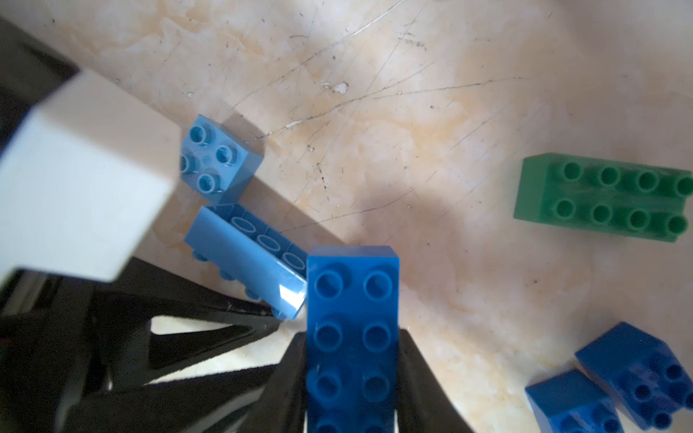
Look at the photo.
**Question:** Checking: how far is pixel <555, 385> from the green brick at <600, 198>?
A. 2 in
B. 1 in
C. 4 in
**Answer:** C. 4 in

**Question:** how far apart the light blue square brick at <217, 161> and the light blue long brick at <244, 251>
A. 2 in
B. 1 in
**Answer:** A. 2 in

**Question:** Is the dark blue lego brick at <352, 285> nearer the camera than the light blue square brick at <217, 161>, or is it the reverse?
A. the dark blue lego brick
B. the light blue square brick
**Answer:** A. the dark blue lego brick

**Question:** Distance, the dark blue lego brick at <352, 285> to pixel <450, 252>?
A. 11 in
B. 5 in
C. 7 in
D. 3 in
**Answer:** D. 3 in

